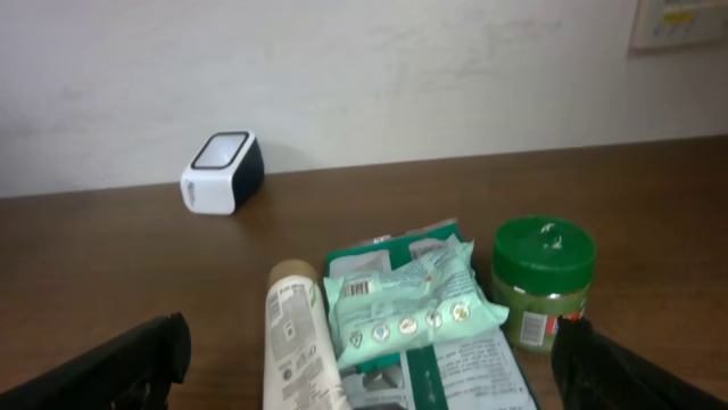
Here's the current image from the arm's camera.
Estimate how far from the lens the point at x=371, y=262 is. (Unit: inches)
Around 13.7 inches
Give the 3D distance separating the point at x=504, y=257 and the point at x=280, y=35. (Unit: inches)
Around 18.3 inches
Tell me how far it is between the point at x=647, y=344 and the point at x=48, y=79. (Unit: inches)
Around 34.0 inches
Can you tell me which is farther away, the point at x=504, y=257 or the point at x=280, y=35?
The point at x=280, y=35
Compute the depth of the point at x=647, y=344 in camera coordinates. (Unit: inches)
Around 10.7 inches
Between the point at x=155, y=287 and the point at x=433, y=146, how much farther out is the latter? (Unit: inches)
Around 7.9 inches
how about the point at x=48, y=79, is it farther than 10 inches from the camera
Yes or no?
Yes
